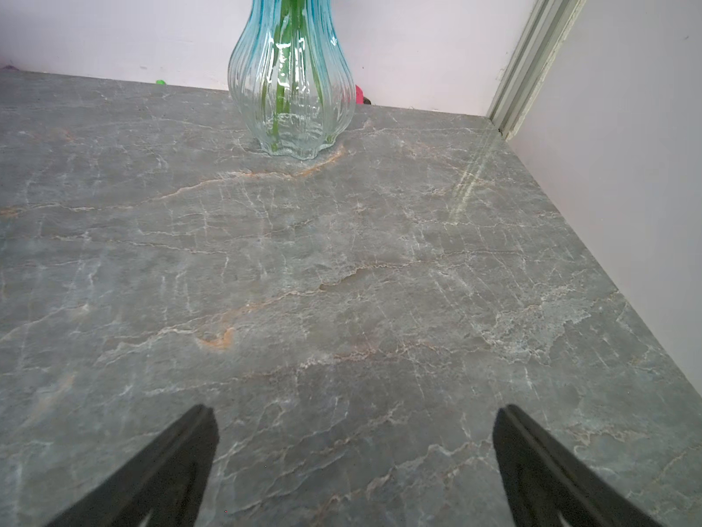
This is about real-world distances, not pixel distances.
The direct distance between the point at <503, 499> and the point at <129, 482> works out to 16.0 cm.
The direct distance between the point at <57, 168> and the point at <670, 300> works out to 53.9 cm.
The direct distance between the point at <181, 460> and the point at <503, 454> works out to 9.3 cm.
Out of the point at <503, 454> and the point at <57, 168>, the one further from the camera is the point at <57, 168>.
